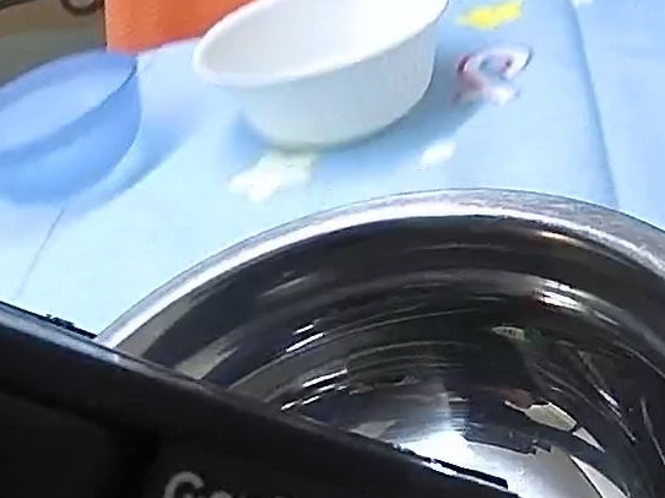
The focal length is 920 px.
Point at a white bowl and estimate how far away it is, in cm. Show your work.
Location: (303, 87)
Opposite edges: (233, 93), (437, 25)
Size in the image = sqrt((437 - 233)^2 + (93 - 25)^2) = 215 px
Physical size: about 8.8 cm
Depth = focal length * physical size / size in the image = 920 * 8.8 / 215 = 37.7 cm
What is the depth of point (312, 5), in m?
0.43
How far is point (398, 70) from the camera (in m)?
0.37
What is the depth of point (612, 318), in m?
0.15
